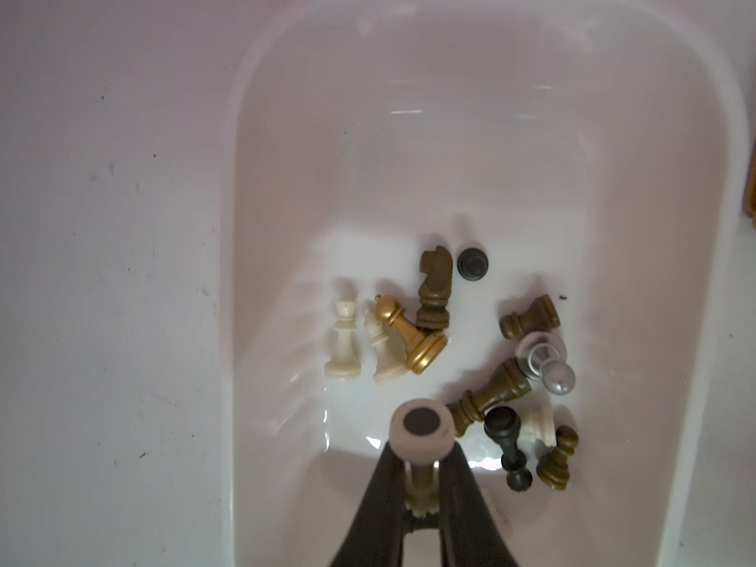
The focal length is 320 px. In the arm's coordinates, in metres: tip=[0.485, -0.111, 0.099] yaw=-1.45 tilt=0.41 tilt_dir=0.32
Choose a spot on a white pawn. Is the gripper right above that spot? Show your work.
White pawn: at (343, 367)
Spot straight below the gripper: (419, 457)
Error right in the image ≈ -0.046 m
Error up in the image ≈ 0.001 m
Image right, in the arm's axes = (cos(yaw), sin(yaw)) = (cos(-1.45), sin(-1.45)) = (0.121, -0.993)
Image up, in the arm's axes = (-sin(yaw), cos(yaw)) = (0.993, 0.121)
Move = error right · image right + error up · image up = -0.046 · (0.121, -0.993) + 0.001 · (0.993, 0.121) = (-0.005, 0.046) m
Goal = tip + move = (0.485, -0.111) + (-0.005, 0.046) = (0.480, -0.065) m
Distance to move = √((-0.005)² + 0.046²) = 0.046 m
Lined up (within 0.02 m)? 0.046 ≥ 0.02, so no
